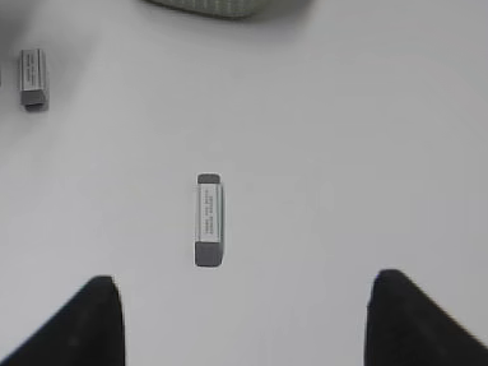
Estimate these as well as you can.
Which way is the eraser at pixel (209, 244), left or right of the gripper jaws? Left.
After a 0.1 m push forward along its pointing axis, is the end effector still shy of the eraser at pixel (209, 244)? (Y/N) Y.
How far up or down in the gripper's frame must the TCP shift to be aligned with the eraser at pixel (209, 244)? Down: 0.115 m.
